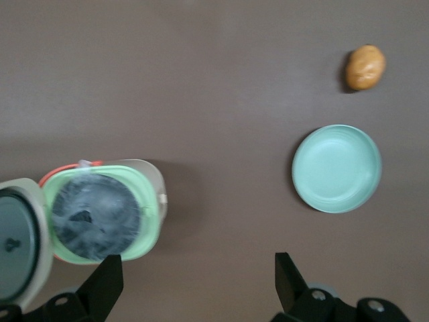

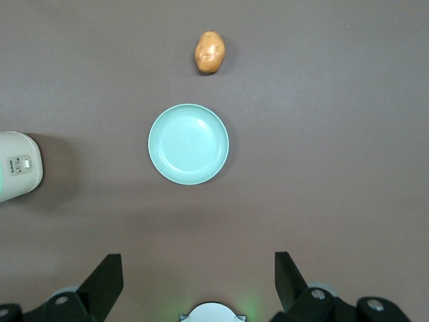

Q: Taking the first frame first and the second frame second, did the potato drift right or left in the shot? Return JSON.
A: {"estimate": "left"}
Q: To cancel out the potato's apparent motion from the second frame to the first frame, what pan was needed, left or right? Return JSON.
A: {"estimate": "right"}
